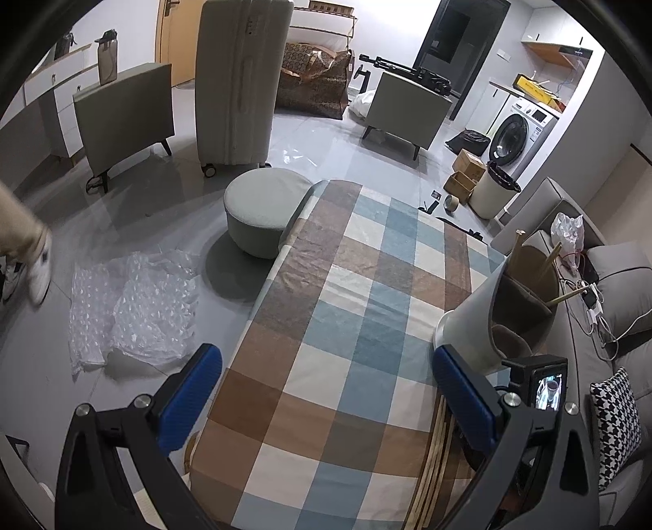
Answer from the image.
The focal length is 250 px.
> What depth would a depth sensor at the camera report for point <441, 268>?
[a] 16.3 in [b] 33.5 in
[a]
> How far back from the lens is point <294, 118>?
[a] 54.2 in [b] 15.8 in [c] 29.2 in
[a]
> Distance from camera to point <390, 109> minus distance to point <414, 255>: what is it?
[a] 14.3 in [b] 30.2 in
[b]
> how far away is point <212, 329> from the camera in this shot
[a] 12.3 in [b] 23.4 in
[b]
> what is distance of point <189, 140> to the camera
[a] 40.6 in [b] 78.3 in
[a]
